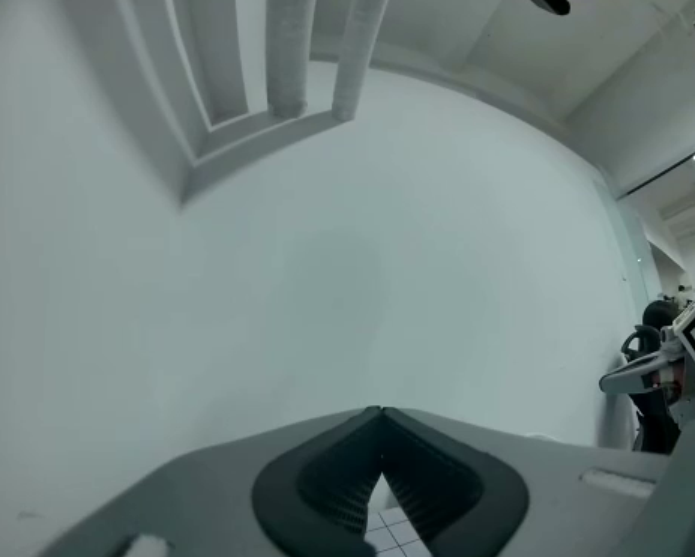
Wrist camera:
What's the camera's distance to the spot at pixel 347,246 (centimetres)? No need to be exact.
64 centimeters.

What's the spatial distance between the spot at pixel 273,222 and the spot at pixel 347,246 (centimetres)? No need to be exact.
22 centimeters.

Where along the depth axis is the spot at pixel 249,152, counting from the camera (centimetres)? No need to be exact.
72 centimeters.

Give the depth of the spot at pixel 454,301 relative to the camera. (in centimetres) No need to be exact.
62 centimeters.

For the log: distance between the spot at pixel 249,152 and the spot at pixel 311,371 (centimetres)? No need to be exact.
73 centimeters.

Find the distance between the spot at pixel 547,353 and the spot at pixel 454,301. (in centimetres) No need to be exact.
45 centimeters.

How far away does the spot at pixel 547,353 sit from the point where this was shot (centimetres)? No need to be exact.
60 centimeters.

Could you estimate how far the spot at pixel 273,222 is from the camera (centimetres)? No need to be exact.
64 centimeters.

